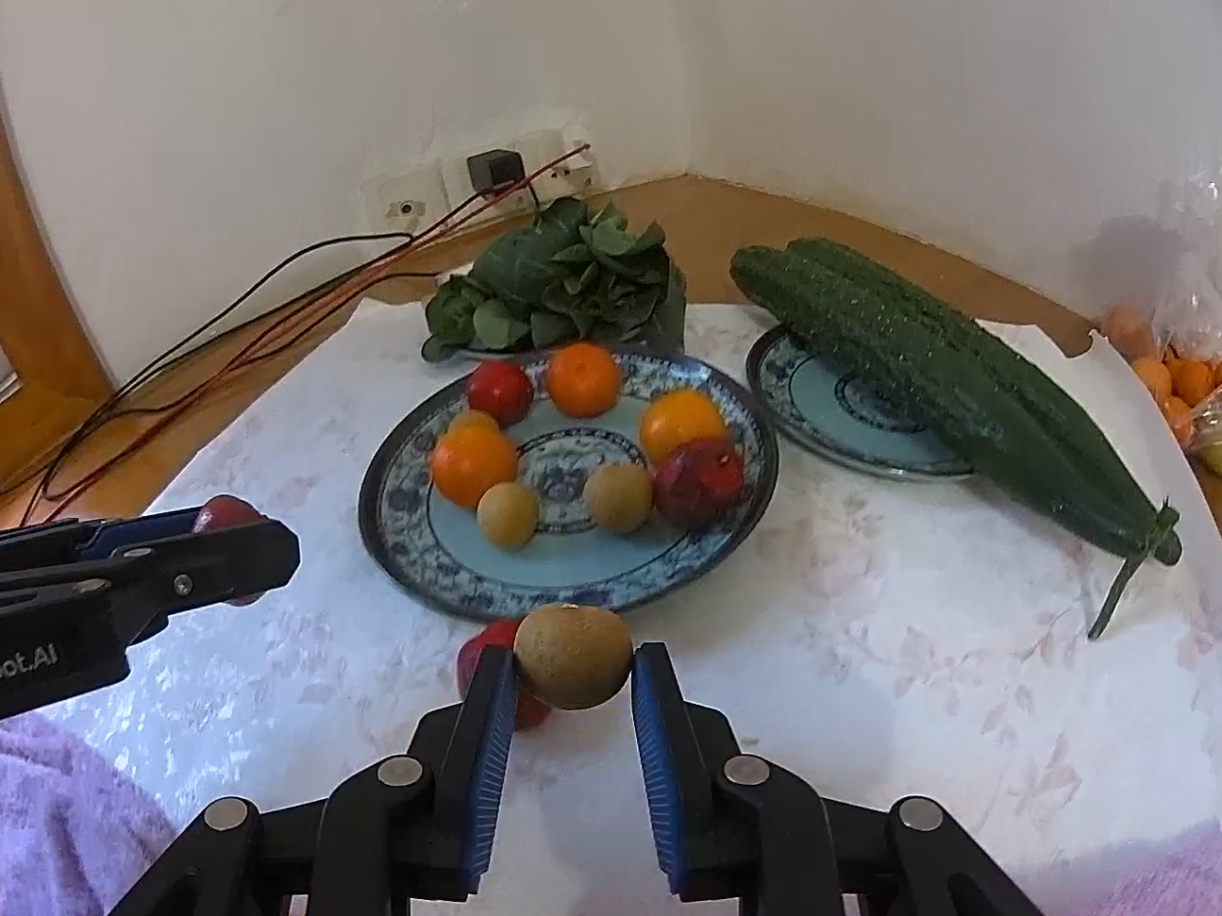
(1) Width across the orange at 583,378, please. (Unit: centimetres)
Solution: About 3.6 centimetres, judging by the image.
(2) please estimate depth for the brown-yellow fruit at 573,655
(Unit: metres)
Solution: Approximately 0.113 metres.
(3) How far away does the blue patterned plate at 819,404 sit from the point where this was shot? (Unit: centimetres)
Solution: About 26.1 centimetres from the camera.
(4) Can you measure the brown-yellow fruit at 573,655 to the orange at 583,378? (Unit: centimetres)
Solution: That's roughly 17.2 centimetres.
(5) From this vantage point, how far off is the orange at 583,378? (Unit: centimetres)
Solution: I'd say 26.0 centimetres.
